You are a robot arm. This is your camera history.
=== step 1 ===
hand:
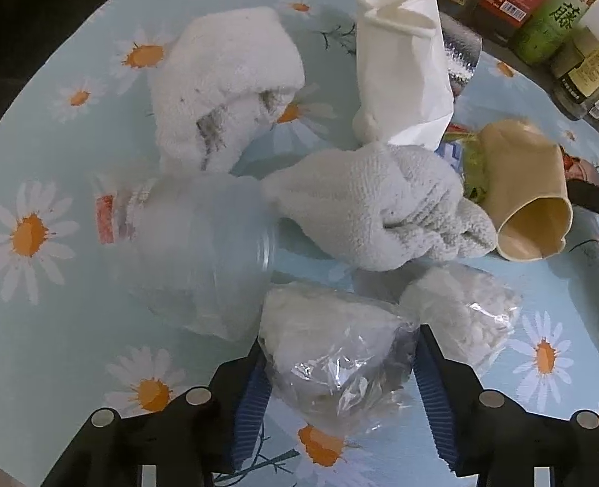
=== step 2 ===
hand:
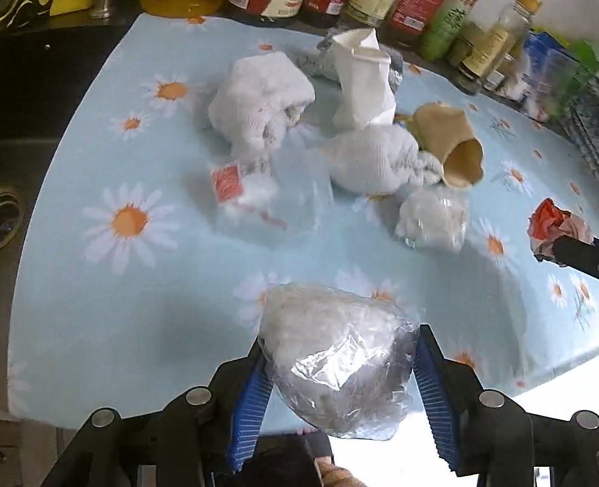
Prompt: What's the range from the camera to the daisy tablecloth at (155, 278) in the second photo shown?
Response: About 18.5 cm.

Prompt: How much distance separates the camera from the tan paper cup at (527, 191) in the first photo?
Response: About 13.7 cm.

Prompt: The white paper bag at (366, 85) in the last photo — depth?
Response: About 23.1 cm.

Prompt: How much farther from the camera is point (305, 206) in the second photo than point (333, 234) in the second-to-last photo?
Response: 9.7 cm.

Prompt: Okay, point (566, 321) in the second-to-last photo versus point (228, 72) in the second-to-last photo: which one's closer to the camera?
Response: Point (228, 72) in the second-to-last photo.

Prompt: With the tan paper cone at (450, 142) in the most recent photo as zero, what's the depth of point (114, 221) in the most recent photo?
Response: About -6.3 cm.

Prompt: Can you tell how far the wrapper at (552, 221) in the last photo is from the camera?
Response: About 18.1 cm.

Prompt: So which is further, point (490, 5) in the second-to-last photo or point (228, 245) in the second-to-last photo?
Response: Point (490, 5) in the second-to-last photo.

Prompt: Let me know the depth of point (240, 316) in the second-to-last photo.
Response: About 12.4 cm.

